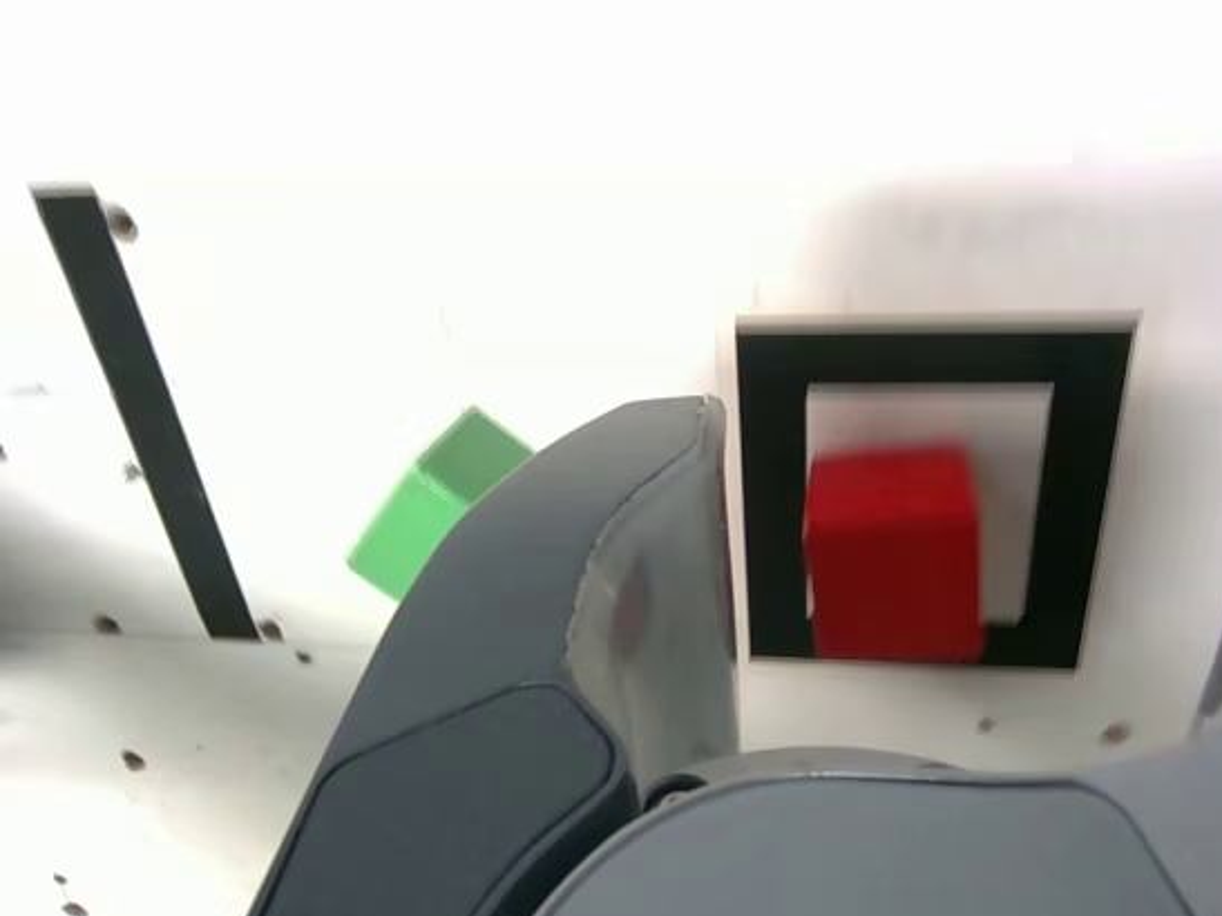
Which half of the photo should I crop off to remove the small matte red cube at (890, 517), left or right?
A. right
B. left
-> A.
Suppose the photo fades out column by column, beginning on the right. Is the small matte red cube at (890, 517) gone before the middle of the picture?
A. yes
B. no
-> A.
